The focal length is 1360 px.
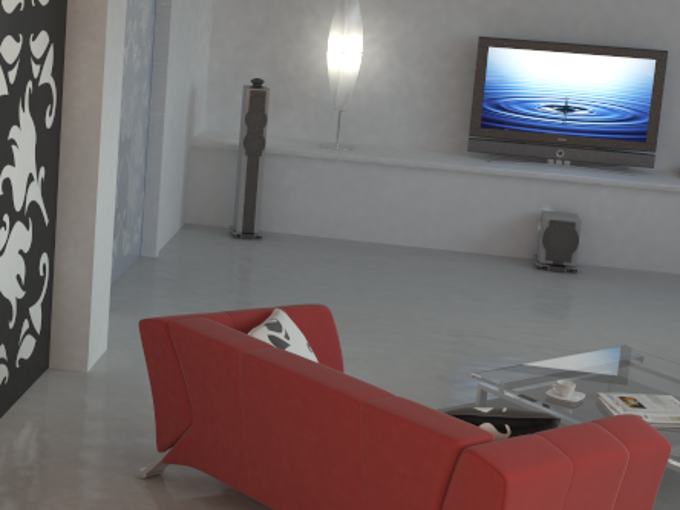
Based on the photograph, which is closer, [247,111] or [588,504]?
[588,504]

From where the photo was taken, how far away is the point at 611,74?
403 inches

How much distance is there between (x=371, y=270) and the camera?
9419 millimetres

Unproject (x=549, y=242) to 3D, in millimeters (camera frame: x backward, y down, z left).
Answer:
(-9845, -95, -1461)

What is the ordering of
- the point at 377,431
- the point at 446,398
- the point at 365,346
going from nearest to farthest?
the point at 377,431 → the point at 446,398 → the point at 365,346

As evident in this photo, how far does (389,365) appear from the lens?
290 inches

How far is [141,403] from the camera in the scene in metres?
6.40

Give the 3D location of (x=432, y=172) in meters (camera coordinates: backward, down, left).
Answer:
(-10.14, -0.61, -0.68)

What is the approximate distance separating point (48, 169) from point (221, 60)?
4500mm

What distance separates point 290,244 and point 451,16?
86.2 inches

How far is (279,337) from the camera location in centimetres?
531

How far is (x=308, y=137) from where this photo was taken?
35.3 feet

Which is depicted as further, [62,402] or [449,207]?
[449,207]

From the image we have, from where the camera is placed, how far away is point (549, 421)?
182 inches

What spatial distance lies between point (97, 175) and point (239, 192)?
3.43 m

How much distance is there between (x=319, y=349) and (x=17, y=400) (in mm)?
1542

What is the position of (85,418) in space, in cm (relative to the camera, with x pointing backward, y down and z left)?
(-613, 74, 115)

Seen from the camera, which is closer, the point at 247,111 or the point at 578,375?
the point at 578,375

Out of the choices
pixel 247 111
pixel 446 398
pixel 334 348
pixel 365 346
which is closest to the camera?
pixel 334 348

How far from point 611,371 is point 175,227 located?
13.8 feet

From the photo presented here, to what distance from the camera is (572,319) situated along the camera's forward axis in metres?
8.66

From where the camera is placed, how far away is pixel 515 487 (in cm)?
416

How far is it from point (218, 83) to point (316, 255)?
186 centimetres
